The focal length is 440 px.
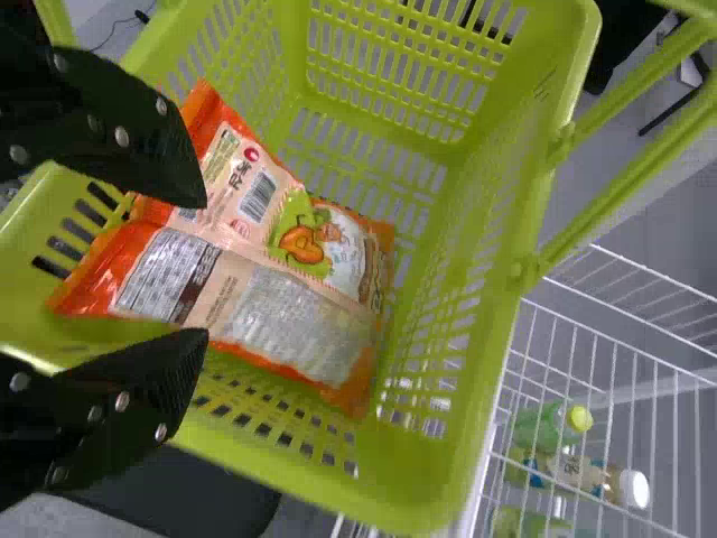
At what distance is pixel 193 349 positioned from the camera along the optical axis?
15.2 centimetres

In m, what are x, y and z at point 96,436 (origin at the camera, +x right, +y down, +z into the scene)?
(-0.067, 0.043, 0.110)

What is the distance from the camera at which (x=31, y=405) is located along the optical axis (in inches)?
3.80

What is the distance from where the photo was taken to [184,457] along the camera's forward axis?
2.172 ft

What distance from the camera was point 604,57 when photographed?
1587 millimetres

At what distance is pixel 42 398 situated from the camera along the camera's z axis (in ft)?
0.321

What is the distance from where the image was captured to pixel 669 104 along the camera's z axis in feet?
6.065

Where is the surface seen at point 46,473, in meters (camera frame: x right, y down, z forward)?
(-0.072, 0.047, 0.099)

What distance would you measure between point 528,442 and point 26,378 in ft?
2.138

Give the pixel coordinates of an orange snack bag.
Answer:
(292, 318)

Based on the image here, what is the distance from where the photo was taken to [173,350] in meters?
0.146

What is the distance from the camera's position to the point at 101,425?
111 millimetres

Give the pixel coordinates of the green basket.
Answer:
[448,481]

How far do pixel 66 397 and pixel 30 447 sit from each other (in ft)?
0.040
